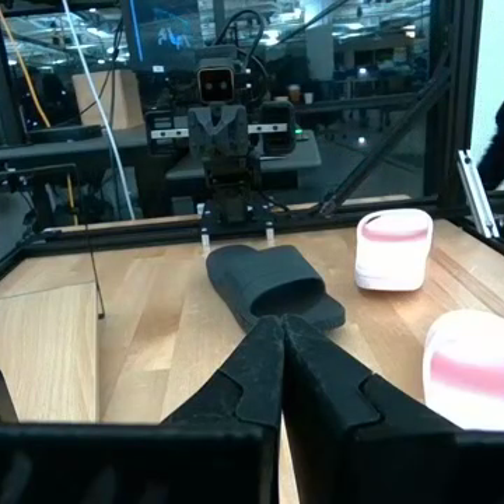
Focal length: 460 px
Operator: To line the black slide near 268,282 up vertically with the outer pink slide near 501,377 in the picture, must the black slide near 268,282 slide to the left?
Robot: no
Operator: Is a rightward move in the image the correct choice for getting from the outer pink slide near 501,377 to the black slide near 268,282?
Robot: no
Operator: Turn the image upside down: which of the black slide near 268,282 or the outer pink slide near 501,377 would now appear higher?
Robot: the outer pink slide
